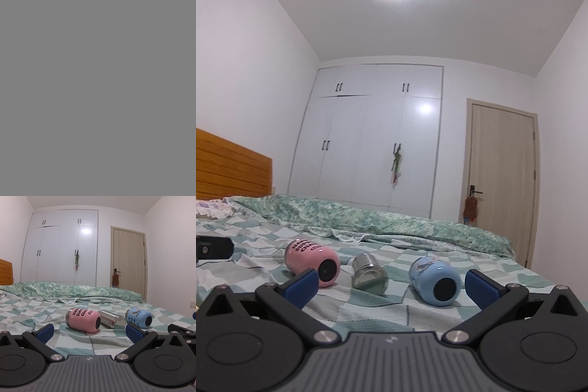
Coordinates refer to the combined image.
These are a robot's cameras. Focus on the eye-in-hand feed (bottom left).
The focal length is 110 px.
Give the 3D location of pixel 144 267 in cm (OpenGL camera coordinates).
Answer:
(110.8, 61.9, -245.2)

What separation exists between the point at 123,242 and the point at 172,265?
122.4 centimetres

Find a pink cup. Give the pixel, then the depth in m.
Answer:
(83,321), 0.366 m

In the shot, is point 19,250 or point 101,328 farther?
point 19,250

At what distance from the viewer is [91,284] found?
229.3 cm

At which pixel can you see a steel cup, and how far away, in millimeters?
(112, 321), 407 millimeters

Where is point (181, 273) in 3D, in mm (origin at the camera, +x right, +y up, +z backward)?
(1355, 329, -1443)

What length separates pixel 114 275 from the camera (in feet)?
7.638

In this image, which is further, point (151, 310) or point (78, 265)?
point (78, 265)

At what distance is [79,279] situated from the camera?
2.253 m

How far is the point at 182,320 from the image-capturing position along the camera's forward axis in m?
0.463

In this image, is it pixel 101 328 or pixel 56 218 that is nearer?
pixel 101 328

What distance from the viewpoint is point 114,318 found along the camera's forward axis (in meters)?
0.413

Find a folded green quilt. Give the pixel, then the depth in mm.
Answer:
(68,291), 1148 mm

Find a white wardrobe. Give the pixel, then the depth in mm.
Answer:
(63, 248), 2169 mm

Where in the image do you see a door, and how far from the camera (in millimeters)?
(128, 261), 2388 millimeters

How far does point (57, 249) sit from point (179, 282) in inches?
94.49

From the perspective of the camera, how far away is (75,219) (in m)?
2.157

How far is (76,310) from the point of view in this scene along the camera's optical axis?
0.393 m

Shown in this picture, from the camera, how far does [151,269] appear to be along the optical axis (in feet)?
7.617

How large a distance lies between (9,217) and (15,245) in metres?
0.646

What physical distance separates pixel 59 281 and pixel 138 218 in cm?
256.1

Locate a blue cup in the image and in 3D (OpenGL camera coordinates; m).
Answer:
(139,319), at (0.168, -0.103, -0.429)
